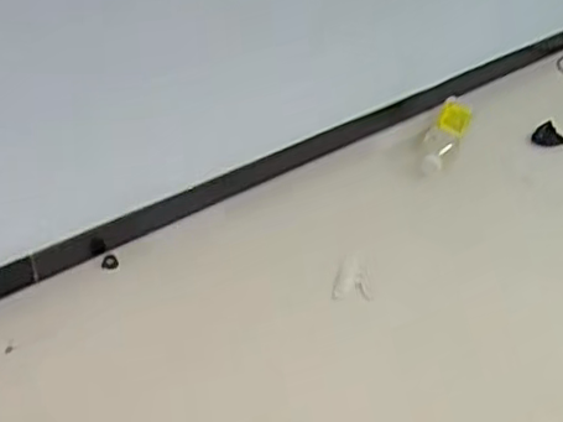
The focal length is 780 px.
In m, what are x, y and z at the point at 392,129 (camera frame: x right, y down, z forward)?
(0.183, -0.135, 1.282)

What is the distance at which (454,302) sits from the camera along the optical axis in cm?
110.4

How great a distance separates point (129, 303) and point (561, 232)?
630 mm

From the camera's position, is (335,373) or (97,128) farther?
(335,373)

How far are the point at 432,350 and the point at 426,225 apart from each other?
0.619 feet

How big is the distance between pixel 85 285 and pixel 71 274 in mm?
25

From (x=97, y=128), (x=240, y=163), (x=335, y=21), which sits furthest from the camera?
(x=240, y=163)

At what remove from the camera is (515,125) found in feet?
4.288

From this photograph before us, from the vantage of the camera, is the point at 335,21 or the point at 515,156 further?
the point at 515,156

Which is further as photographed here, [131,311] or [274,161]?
[274,161]

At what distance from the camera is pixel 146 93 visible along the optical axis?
825 millimetres

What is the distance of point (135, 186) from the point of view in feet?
3.397

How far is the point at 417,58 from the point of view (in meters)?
1.193

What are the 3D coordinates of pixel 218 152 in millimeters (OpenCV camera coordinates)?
(-86, -79, 1074)

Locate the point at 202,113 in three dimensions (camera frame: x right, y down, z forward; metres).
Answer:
(-0.095, -0.118, 0.952)

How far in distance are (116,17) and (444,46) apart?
72.1 centimetres

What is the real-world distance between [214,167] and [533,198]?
494mm

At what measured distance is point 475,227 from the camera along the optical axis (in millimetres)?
1152

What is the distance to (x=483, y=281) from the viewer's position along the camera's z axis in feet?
3.661

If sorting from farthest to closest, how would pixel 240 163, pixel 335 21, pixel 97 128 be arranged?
pixel 240 163 → pixel 335 21 → pixel 97 128

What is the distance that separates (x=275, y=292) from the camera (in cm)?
105.2

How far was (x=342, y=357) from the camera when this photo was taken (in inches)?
40.89

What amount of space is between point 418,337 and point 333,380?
13.8cm
